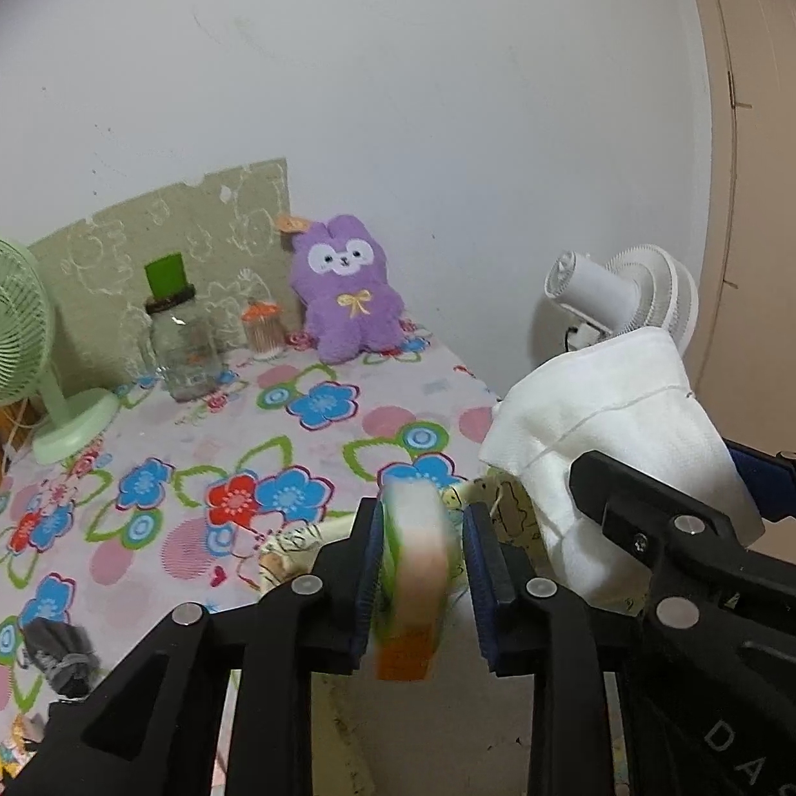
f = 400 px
To put the towel at <620, 398> dead centre, is aiming the camera a bit more to the left the correct fix?
1: no 2: yes
1
If the green lid and the purple plush bunny traded places, would the purple plush bunny end up to the left or right of the green lid?
1: left 2: right
1
Were the photo reflected across its vertical midline, where would the green lid end up, left or right?
1: left 2: right
2
Which of the image's two halves, right or left, should you print if you want the part of the towel at <620, 398> out of the print?
1: right 2: left
2
